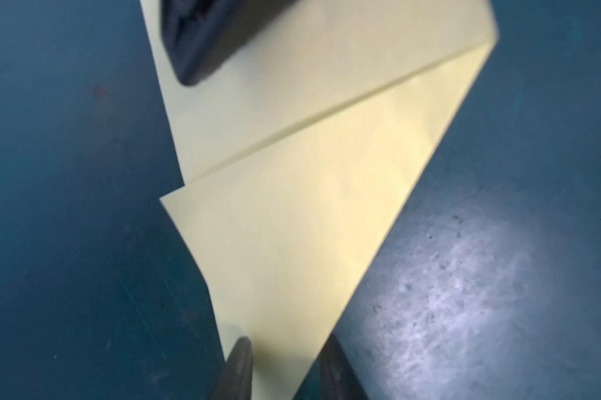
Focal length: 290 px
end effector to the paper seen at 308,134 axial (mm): 41
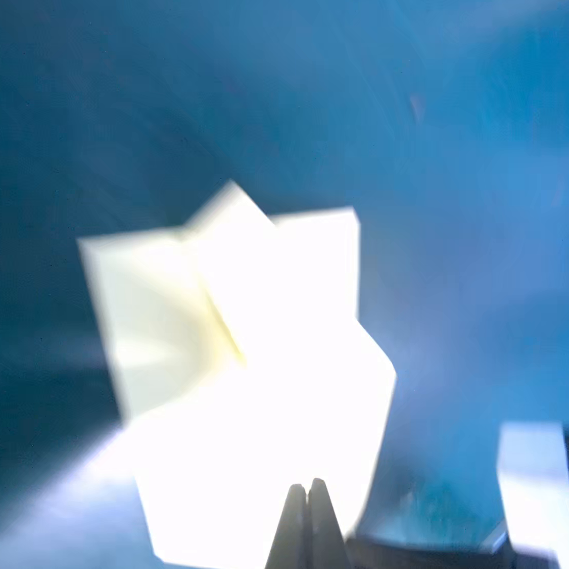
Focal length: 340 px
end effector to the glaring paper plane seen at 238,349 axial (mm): 42
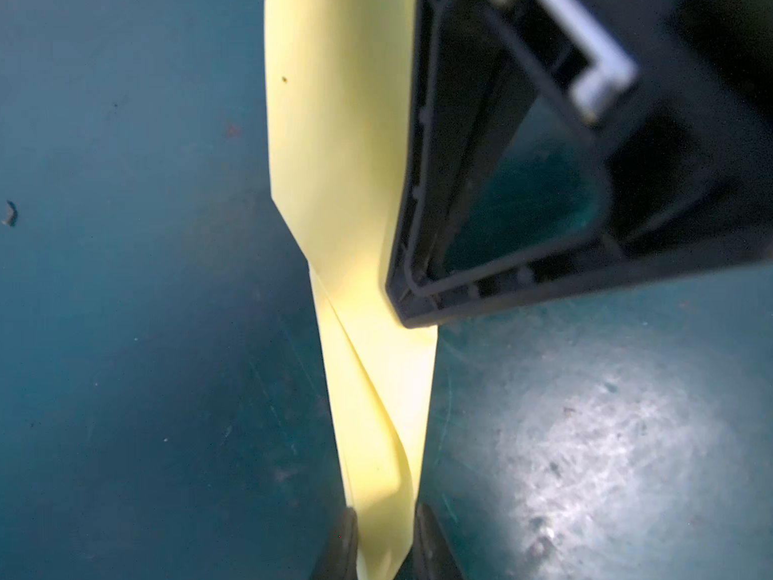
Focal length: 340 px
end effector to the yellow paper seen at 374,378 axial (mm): 21
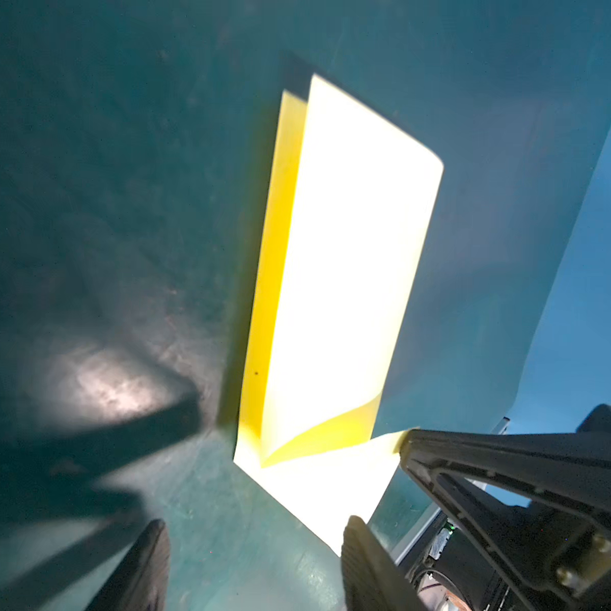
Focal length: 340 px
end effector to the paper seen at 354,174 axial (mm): 51
